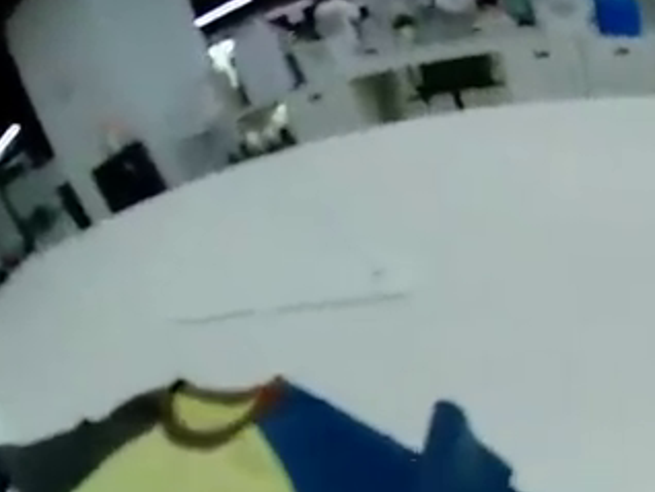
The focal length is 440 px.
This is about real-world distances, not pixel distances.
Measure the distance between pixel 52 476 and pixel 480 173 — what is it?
642mm

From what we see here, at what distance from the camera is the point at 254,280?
0.52 meters

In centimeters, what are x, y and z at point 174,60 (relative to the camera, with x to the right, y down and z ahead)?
(-114.1, -138.2, 282.0)

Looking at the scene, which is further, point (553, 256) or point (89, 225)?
point (89, 225)

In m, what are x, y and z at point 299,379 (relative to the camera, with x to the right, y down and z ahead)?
(-0.024, 0.108, 0.341)

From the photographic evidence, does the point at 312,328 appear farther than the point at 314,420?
Yes

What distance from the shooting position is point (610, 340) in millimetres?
252

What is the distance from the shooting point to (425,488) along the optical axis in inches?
4.58

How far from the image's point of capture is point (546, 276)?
1.102 ft

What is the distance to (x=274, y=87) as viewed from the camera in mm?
2373

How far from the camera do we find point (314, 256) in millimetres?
517

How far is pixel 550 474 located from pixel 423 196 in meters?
0.41

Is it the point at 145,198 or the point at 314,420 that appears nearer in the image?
the point at 314,420

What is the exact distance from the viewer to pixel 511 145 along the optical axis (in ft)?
2.03

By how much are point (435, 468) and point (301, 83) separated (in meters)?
2.49

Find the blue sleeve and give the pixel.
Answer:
(476, 490)

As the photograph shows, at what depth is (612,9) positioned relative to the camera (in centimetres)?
165.9

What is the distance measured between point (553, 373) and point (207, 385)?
0.30 m
